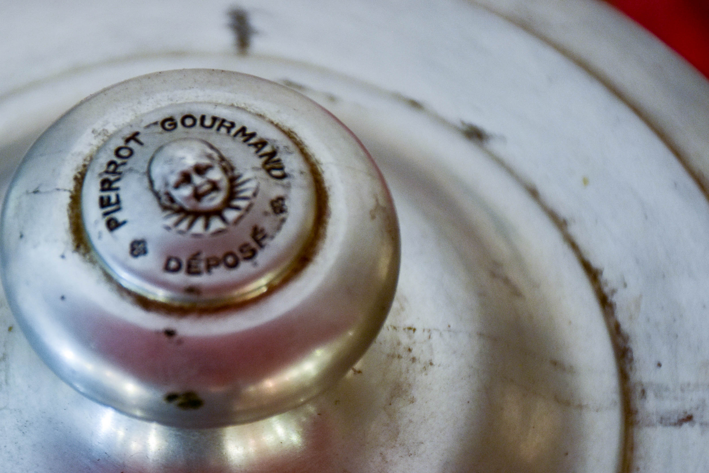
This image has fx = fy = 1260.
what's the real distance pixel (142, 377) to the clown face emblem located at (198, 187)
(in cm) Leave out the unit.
1.8
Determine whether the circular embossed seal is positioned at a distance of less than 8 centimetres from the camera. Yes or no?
No
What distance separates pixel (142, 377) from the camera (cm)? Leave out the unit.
11.2
